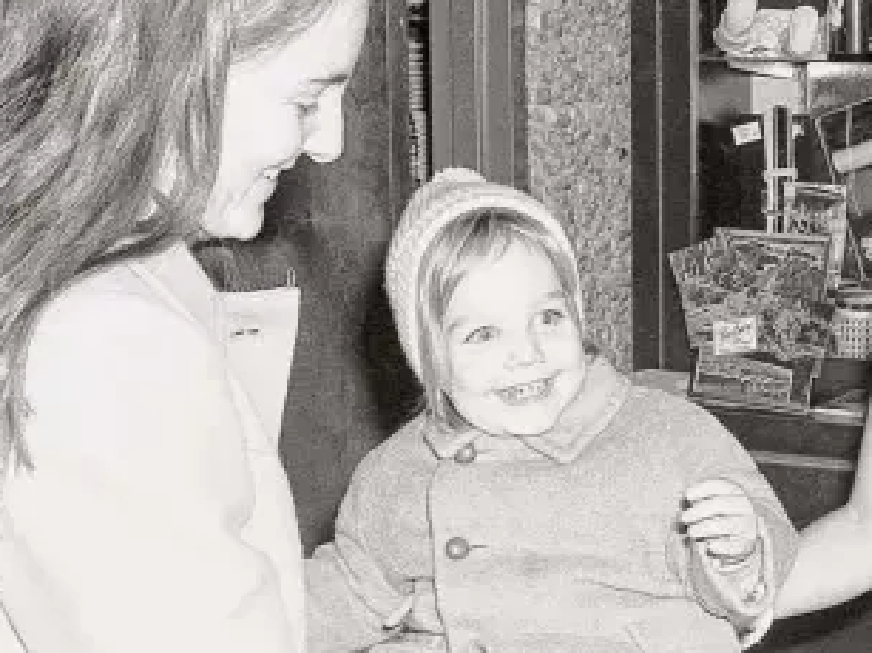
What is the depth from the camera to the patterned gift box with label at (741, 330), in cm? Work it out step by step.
Opposite edges: (750, 231), (752, 406)
Actual span across the view: about 31.1 cm
Span in the image = sqrt((752 - 750)^2 + (406 - 231)^2) = 175 px
Focal length: about 2070 px
Depth = focal length * actual span / span in the image = 2070 * 31.1 / 175 = 367.9 cm
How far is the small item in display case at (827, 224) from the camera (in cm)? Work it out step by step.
Opposite edges: (833, 182), (830, 288)
Actual span across the view: about 18.7 cm
Span in the image = sqrt((833 - 830)^2 + (288 - 182)^2) = 106 px
Depth = focal length * actual span / span in the image = 2070 * 18.7 / 106 = 365.2 cm
